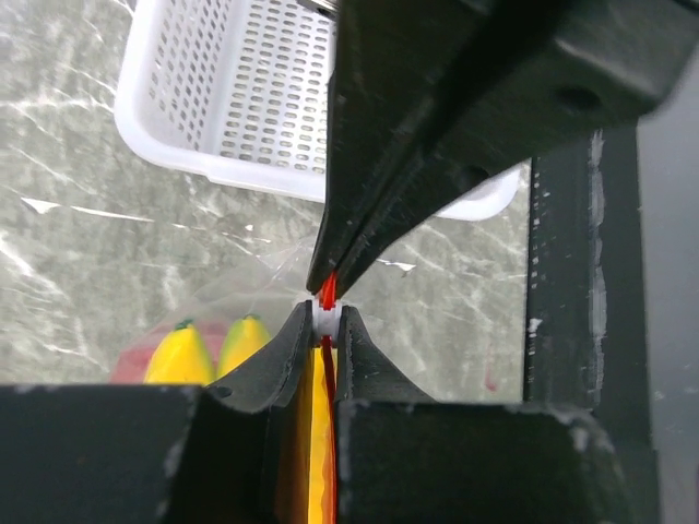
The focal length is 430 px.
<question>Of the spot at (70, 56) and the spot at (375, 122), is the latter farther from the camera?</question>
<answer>No.</answer>
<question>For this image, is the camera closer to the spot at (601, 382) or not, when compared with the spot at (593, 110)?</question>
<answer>No.</answer>
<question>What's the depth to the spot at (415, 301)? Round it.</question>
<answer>37 centimetres.</answer>
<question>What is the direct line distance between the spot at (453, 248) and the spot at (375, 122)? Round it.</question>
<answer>31 centimetres.</answer>
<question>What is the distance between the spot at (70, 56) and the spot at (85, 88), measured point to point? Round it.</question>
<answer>3 centimetres.</answer>
